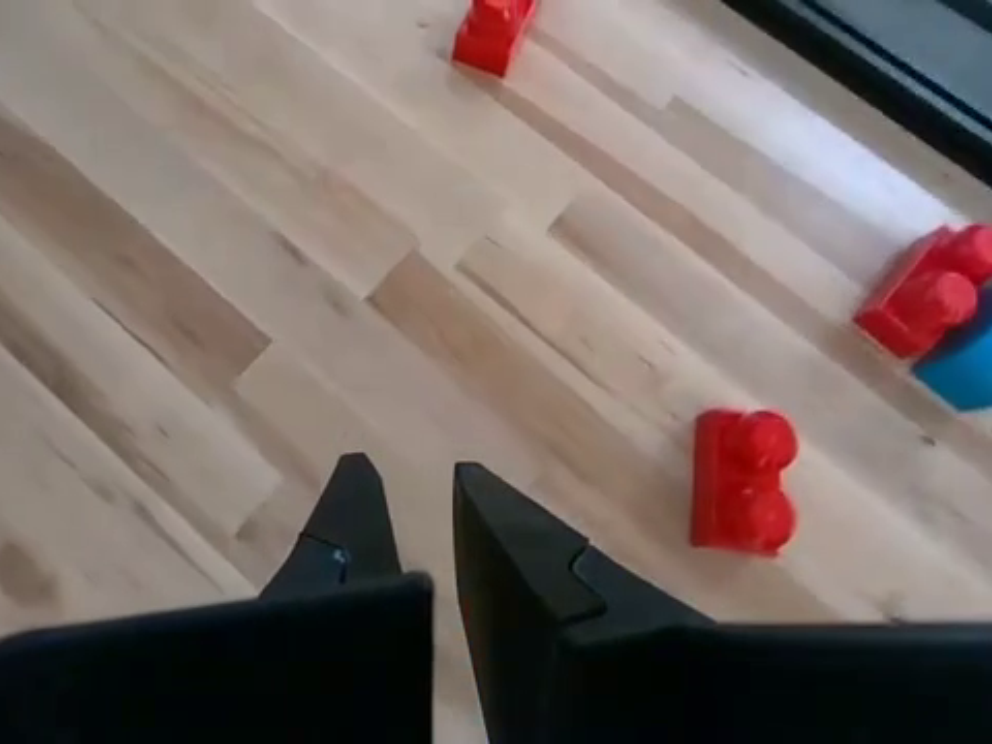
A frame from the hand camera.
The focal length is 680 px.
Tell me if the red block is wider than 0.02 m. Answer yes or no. yes
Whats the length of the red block It comes to about 0.061 m.
